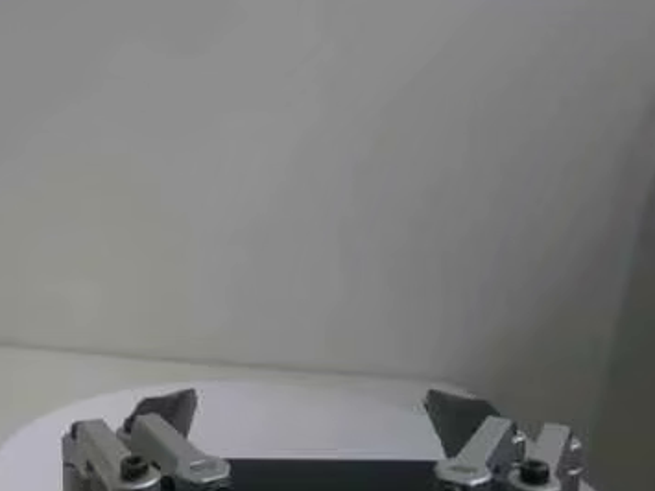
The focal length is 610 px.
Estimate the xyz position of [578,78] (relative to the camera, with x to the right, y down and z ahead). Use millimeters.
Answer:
(298, -199, 746)

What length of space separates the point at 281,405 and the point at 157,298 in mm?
240

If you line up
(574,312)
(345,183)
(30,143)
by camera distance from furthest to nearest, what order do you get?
(574,312) > (345,183) > (30,143)

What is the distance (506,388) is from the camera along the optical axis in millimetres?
782

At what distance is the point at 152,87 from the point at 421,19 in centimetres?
31.0

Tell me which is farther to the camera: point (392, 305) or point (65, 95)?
point (392, 305)

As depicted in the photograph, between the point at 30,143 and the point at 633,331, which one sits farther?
the point at 633,331

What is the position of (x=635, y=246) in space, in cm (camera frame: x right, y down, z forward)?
(39.0, 0.2, 79.4)

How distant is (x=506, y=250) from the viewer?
2.481 feet

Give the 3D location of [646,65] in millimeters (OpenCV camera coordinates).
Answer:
(386, -218, 763)

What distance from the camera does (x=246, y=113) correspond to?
26.24 inches

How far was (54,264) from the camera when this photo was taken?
64.5 centimetres

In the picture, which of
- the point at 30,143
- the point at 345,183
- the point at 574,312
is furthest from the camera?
the point at 574,312

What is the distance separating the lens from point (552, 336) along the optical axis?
0.786 metres

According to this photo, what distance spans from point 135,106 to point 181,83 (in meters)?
0.055

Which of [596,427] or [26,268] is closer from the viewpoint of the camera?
[26,268]

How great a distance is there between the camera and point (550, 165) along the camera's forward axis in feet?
2.474

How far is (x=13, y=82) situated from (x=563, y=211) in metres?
0.648

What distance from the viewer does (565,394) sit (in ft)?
2.628

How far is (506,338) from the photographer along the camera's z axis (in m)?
0.772

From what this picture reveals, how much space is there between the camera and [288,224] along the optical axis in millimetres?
694

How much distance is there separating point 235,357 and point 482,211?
1.125 ft

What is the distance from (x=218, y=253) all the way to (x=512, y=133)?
1.230 feet
